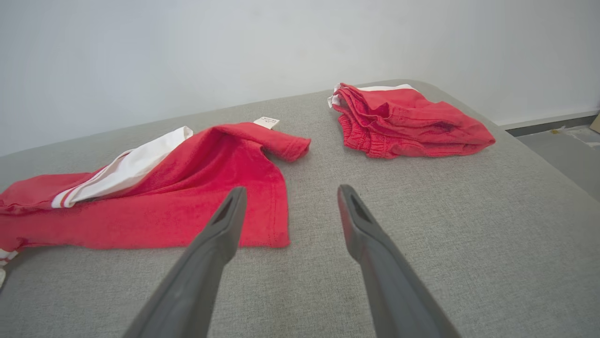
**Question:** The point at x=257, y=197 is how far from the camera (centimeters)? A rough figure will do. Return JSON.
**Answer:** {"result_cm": 25}

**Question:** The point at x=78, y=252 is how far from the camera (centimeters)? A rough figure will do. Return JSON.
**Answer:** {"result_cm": 23}

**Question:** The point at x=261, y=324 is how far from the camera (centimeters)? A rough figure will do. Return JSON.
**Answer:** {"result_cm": 17}

